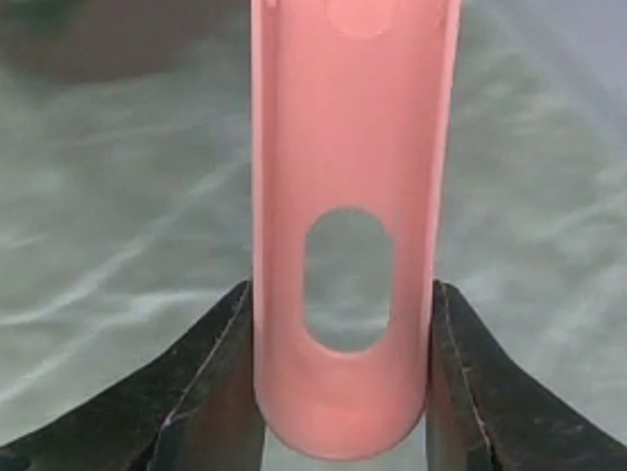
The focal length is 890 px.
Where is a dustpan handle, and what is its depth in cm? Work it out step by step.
Position in the image: (356, 14)
Edge pixels: (256, 168), (439, 172)
Apparent span = √((439 − 256)² + (172 − 168)²) = 183 px
True span ≈ 2.5 cm
Distance = focal length × true span / apparent span = 890 × 2.5 / 183 = 12.2 cm
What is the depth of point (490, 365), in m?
0.103
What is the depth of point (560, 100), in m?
0.592
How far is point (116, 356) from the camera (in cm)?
42.9
